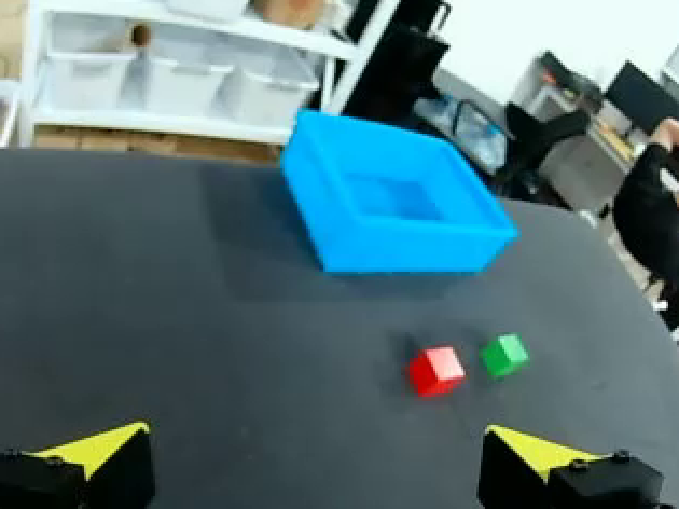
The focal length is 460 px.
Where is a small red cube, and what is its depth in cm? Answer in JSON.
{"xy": [434, 372], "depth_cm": 34.7}
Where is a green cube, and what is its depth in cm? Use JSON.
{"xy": [505, 356], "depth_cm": 40.0}
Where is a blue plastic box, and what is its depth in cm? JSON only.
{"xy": [391, 199], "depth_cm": 54.2}
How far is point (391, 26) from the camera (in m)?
1.567
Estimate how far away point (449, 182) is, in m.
0.554
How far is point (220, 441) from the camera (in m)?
0.265
